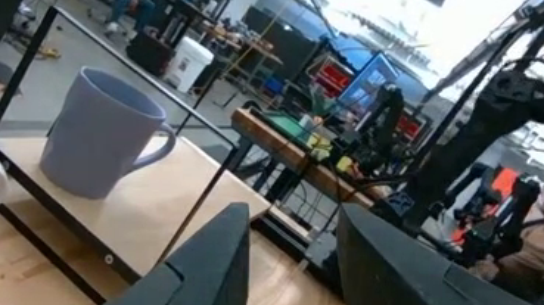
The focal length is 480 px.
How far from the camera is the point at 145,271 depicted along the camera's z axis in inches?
15.41

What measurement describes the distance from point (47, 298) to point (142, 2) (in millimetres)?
4534

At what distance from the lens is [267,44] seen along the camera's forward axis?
14.979ft

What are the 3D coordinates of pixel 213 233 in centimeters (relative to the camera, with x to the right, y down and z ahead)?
(-1.1, 1.5, 8.7)

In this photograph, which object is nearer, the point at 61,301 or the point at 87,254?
the point at 61,301

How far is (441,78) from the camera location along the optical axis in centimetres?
456.9

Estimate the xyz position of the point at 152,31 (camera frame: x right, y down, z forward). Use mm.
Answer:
(-1144, -1155, 4504)

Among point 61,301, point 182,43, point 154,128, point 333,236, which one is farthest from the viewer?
point 182,43

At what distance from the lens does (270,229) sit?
2.633 feet

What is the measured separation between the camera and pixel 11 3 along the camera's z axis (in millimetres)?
3221

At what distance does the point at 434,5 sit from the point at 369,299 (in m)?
4.844

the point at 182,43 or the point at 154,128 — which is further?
the point at 182,43

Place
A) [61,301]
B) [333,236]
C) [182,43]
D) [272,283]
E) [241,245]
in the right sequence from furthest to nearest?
[182,43] → [333,236] → [272,283] → [61,301] → [241,245]

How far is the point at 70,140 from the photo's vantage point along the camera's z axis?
401 mm

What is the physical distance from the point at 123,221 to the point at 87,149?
7.9 centimetres

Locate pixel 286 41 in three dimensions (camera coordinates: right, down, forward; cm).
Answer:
(13.6, -105.7, 455.5)

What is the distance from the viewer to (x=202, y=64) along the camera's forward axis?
4464 mm

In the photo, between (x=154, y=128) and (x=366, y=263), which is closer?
(x=366, y=263)

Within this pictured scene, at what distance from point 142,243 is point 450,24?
461.3cm

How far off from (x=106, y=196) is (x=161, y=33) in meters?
4.329

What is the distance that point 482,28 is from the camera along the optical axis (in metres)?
4.455

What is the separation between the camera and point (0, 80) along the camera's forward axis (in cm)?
291.1

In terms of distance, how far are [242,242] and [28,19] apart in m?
4.564
